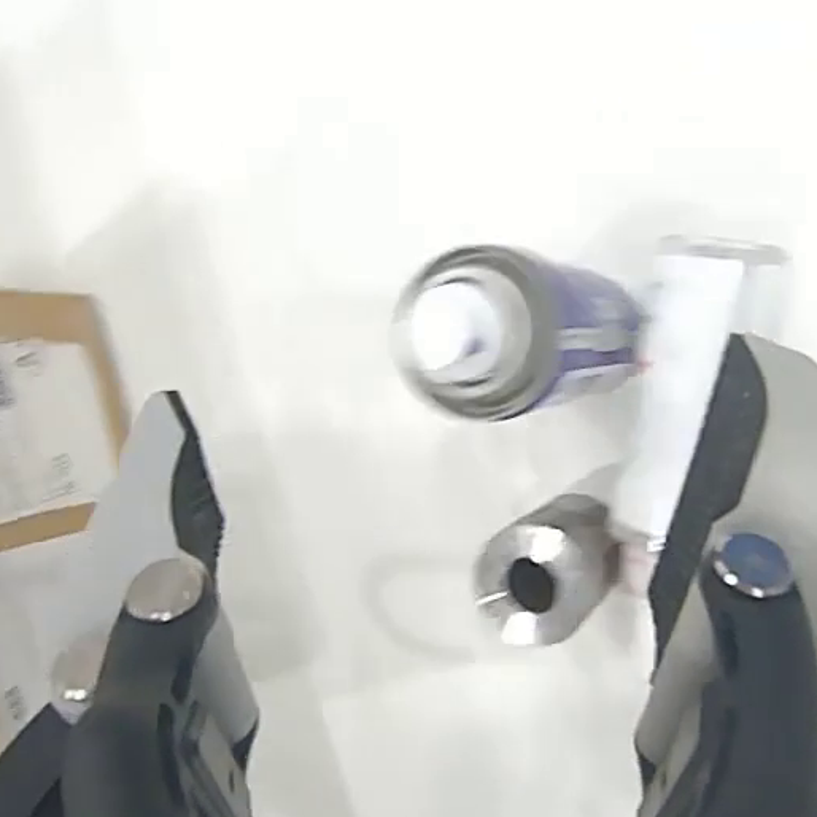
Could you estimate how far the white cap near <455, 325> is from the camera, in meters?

Close to 0.171 m.

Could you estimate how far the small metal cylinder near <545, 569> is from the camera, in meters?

Close to 0.234 m.

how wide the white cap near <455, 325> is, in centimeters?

Best guess: 2.3 cm.

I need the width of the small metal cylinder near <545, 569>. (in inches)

Something like 1.8 in.

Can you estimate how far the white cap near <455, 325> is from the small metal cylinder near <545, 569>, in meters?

It's about 0.100 m.

